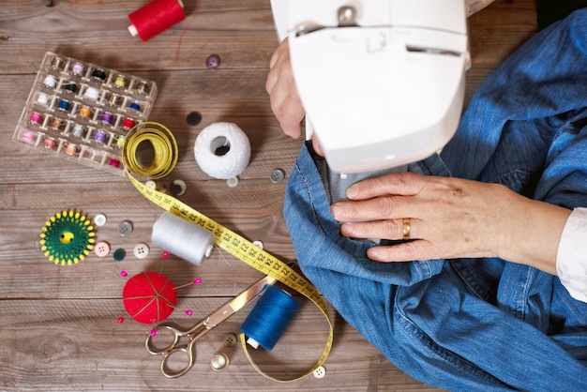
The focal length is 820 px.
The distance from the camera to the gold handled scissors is 873 mm.
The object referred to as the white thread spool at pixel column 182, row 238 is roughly 66 mm long.
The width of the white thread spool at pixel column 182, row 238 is 37 mm.
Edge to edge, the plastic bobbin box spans 114 mm.
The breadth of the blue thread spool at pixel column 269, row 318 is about 39 mm.
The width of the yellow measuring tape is 21 mm.
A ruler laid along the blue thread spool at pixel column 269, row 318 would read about 66 mm.
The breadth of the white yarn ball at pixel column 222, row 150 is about 60 mm.
